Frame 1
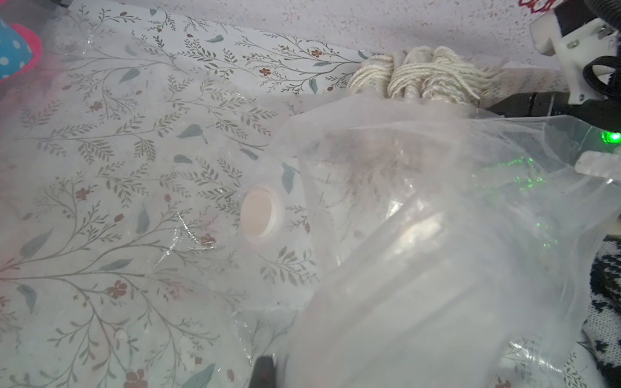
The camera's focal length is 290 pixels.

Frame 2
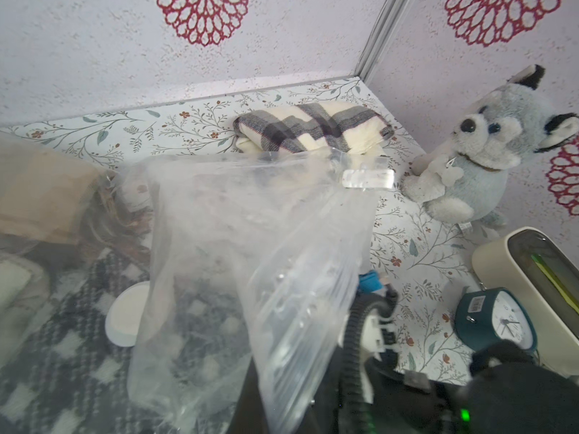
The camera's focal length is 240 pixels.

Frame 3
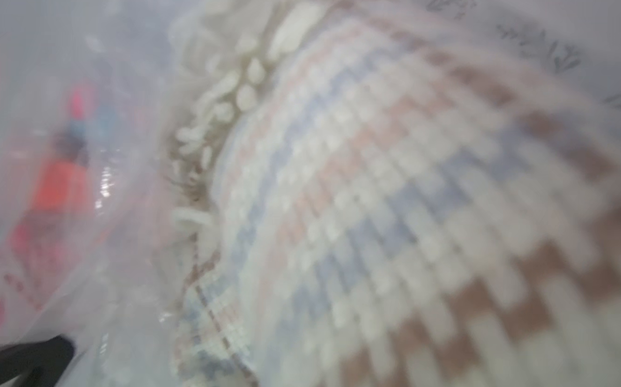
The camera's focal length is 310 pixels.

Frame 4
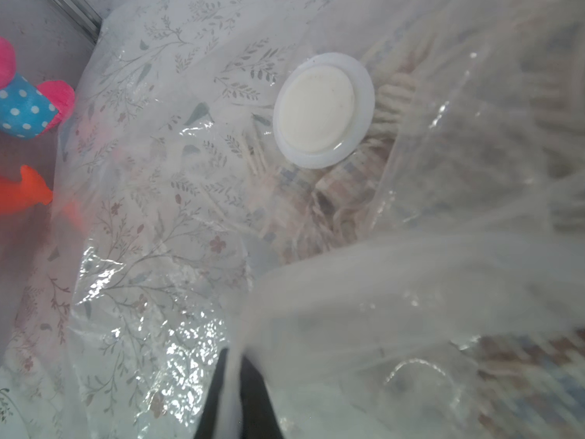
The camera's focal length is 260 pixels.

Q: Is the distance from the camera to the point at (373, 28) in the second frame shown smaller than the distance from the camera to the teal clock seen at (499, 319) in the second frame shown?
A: No
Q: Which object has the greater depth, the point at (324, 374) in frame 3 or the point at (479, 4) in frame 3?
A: The point at (479, 4) in frame 3
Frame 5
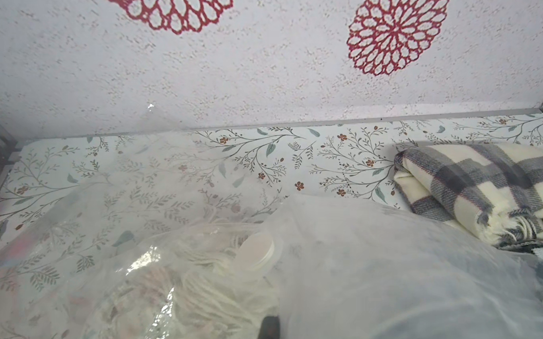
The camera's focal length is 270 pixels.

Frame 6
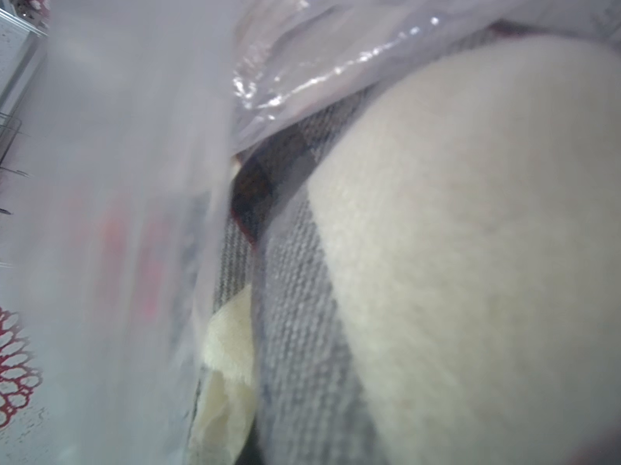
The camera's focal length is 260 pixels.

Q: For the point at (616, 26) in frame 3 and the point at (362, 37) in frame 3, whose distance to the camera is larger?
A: The point at (616, 26) in frame 3
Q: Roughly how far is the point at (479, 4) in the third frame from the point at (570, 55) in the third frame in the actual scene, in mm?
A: ~57 mm
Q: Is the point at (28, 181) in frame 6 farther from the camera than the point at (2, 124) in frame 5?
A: No
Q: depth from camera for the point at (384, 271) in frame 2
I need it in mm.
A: ~390 mm
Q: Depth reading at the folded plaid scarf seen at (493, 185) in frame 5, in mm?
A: ~359 mm
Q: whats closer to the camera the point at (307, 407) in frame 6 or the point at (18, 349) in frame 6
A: The point at (307, 407) in frame 6
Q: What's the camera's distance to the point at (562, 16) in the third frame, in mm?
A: ~126 mm
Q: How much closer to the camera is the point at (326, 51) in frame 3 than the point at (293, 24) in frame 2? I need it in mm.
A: 446 mm
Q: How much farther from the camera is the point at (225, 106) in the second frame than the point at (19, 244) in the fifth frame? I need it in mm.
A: 88 mm
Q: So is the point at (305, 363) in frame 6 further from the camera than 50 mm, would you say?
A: Yes
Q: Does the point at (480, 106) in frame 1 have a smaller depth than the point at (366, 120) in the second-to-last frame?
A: Yes
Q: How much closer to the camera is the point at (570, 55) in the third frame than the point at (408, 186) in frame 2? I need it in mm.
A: 365 mm
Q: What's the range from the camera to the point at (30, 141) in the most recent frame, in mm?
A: ~449 mm
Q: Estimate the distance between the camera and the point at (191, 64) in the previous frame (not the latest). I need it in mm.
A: ~470 mm
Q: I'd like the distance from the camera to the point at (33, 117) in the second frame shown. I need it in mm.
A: ~391 mm
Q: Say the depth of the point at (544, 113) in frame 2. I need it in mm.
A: ~339 mm
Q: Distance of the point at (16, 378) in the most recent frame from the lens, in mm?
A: ~447 mm
